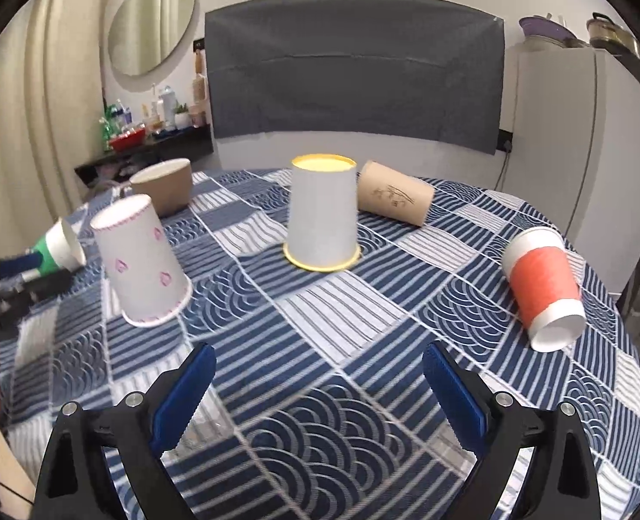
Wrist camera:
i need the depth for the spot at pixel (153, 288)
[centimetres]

I'd say 17.4 centimetres.

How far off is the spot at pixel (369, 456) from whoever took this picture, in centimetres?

11.1 centimetres.

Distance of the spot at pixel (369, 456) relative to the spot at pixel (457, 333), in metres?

Roughly 0.115 metres in a straight line.

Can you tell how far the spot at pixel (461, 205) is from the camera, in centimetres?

Depth: 38.0 centimetres.

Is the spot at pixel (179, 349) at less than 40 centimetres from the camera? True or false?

True.

